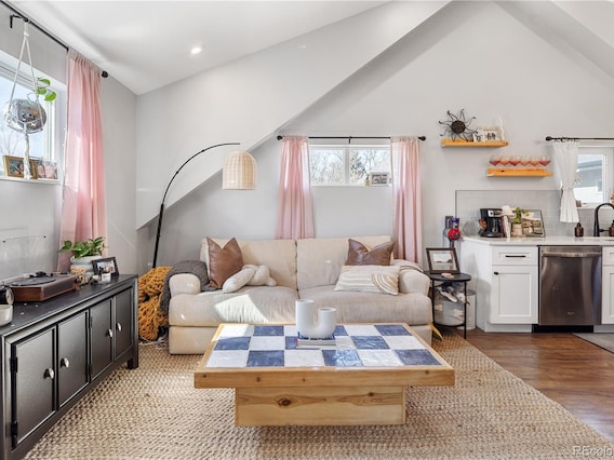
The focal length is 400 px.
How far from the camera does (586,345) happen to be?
351cm

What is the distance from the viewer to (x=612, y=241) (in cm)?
388

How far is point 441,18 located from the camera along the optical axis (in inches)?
170

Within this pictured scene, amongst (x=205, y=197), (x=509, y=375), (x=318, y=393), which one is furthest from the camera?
(x=205, y=197)

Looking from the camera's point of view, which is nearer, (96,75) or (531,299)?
(96,75)

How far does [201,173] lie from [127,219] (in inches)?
33.2

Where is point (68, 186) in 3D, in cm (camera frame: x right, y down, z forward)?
(-167, -31, 276)

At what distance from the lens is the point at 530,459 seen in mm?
1872

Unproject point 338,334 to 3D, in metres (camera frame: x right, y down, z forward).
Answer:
(0.19, 0.63, 2.42)

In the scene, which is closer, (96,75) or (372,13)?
(96,75)

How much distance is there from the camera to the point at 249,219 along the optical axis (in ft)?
14.2

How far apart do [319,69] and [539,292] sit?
2.98m

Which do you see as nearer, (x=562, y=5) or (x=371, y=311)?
(x=371, y=311)

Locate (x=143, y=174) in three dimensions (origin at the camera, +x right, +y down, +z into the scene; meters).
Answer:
(-1.67, -0.57, 4.05)

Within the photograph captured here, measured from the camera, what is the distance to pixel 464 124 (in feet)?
14.3

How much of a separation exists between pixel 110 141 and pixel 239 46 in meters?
1.48

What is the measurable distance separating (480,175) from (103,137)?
12.4 feet

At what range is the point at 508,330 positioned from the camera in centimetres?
387

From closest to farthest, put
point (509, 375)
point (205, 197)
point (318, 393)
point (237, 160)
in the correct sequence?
point (318, 393) < point (509, 375) < point (237, 160) < point (205, 197)

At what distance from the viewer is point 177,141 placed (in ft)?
13.3

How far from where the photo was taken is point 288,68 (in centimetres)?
399

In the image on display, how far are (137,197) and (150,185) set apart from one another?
176mm

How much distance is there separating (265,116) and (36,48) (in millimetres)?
1954
